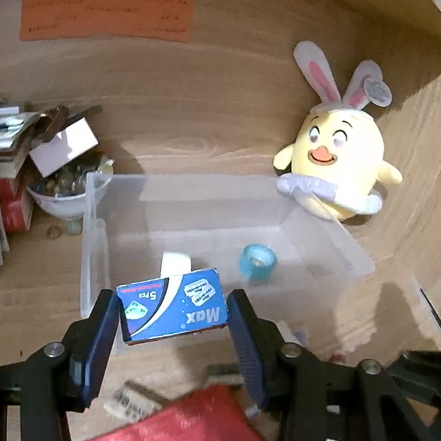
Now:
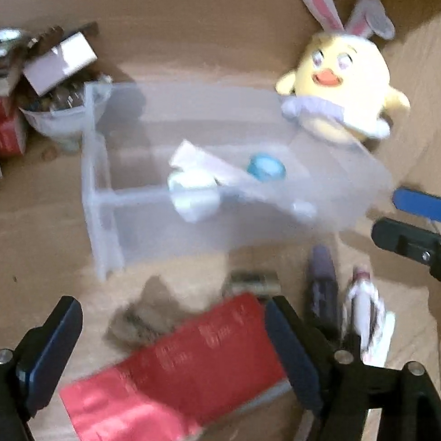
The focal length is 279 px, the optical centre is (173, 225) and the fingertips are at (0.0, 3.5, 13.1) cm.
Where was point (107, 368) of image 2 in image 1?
[99, 437]
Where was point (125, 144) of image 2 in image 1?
[124, 229]
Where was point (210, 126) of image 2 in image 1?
[206, 213]
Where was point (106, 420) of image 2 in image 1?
out of view
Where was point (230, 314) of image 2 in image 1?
[202, 402]
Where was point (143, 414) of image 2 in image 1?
out of view
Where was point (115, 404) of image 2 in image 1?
out of view
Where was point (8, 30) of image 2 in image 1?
[15, 115]
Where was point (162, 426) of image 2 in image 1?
out of view
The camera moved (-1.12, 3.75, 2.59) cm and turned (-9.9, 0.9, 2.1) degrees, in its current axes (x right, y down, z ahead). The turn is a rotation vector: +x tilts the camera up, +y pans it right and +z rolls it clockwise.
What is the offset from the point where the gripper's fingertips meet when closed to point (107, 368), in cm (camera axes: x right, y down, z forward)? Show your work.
Match in image 1: (99, 437)
Lens distortion: too large to triangulate
Depth: about 13.8 cm
Right of the camera: about -3.7 cm
Down from the camera: about 8.0 cm
Offset = (right, down, depth) - fingertips = (-3.7, 8.0, 13.8) - (0.0, 3.5, 13.1) = (-3.7, 4.5, 0.7) cm
Would the fingertips close on that exact spot? no
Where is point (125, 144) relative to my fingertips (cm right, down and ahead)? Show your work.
Match in image 1: (124, 229)
Lens distortion: too large to triangulate
Depth: about 29.0 cm
Right of the camera: about -5.1 cm
Down from the camera: about -8.9 cm
Offset = (right, down, depth) - fingertips = (-5.1, -8.9, 29.0) - (0.0, 3.5, 13.1) = (-5.1, -12.4, 15.9) cm
Would the fingertips close on that exact spot? no
